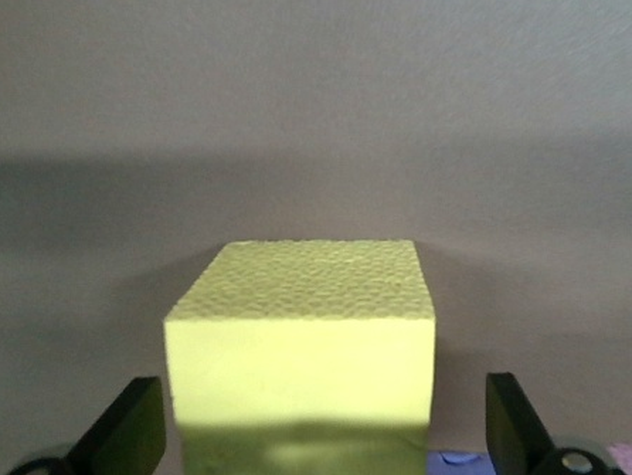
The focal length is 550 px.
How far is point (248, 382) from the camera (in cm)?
12.2
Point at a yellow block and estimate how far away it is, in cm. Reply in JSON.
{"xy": [301, 342], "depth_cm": 12.0}
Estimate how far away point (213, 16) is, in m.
0.165
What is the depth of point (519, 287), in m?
0.180
